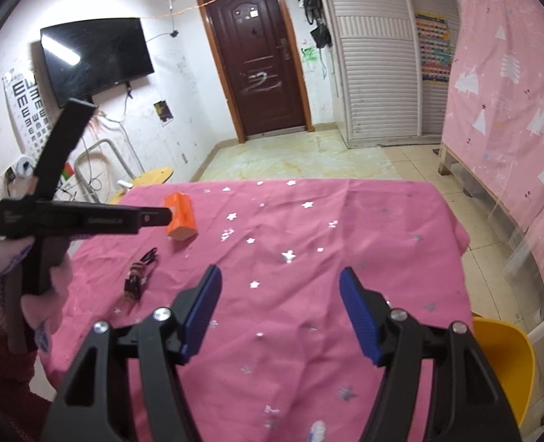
Operator: what is distance between the surface at (462,144) and the surface at (446,189)
Answer in metres.
Robot: 0.37 m.
Operator: Camera distance of the surface at (327,89), in metres?
Robot: 2.09 m.
Operator: What distance is the surface at (259,139) from the camera at, in metres?
Robot: 2.56 m.
